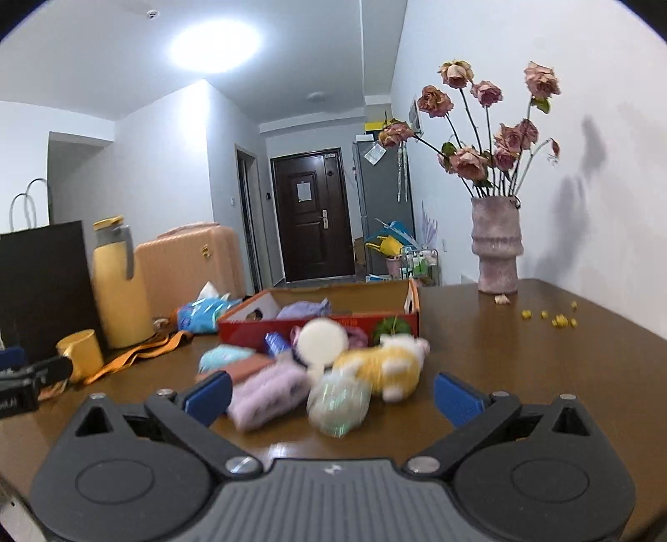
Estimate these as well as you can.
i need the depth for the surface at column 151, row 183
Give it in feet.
8.9
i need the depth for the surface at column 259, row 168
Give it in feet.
13.9
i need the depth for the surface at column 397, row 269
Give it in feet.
8.9
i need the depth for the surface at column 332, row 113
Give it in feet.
13.6
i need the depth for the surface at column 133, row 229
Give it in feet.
9.4
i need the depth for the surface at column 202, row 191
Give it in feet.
8.9
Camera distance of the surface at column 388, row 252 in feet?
9.2
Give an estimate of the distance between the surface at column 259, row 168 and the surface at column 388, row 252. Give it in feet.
8.7
